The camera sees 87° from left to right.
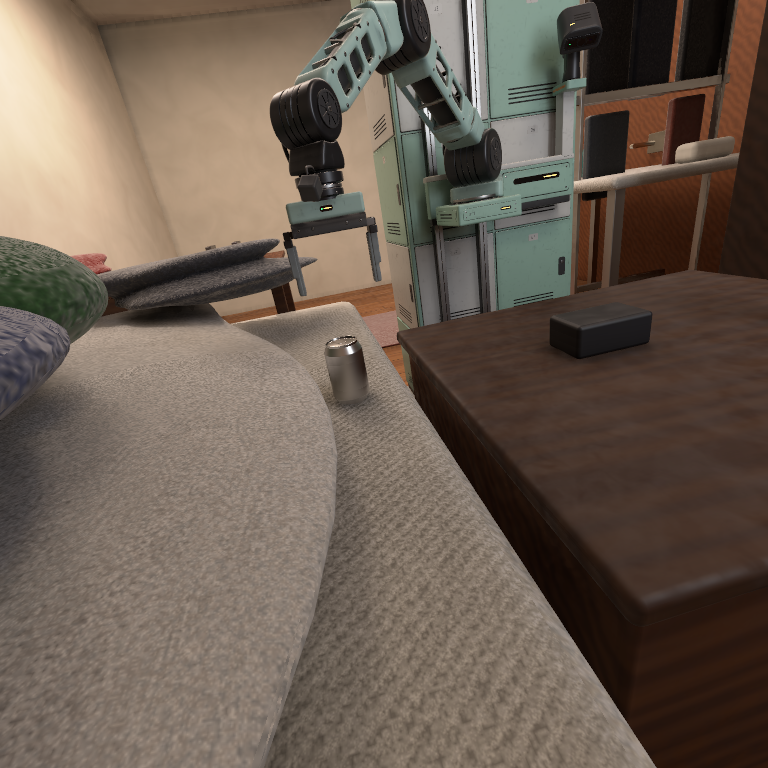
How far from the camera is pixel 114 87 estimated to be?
3.812 meters

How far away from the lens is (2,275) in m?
0.403

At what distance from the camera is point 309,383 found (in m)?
0.638

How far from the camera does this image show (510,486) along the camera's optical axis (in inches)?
20.92

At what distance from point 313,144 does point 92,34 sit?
4.815m

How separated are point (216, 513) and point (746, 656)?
51.8 centimetres

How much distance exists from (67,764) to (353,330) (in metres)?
1.009

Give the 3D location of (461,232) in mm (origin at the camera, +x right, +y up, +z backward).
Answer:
(241, 472, -1253)

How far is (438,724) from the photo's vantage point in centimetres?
26.1

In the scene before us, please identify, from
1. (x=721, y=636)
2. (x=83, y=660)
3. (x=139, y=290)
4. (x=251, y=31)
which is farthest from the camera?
(x=251, y=31)

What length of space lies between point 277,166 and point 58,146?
220.6cm

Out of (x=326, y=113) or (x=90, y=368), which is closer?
(x=326, y=113)

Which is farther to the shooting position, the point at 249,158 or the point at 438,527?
the point at 249,158

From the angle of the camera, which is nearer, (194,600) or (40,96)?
(194,600)

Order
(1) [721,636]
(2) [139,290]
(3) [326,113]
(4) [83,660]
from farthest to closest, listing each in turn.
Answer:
(2) [139,290] → (3) [326,113] → (1) [721,636] → (4) [83,660]

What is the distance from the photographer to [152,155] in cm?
417.1

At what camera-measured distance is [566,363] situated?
26.71 inches

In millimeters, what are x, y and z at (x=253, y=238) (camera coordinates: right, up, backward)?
(-1507, 1680, -4646)

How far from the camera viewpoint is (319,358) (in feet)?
3.163

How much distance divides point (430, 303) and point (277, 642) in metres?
1.171

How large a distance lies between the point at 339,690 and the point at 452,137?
102.8 centimetres

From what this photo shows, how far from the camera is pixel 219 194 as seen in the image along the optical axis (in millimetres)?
4417

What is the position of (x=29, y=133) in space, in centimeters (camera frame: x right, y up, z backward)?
(-206.9, 146.2, -234.8)
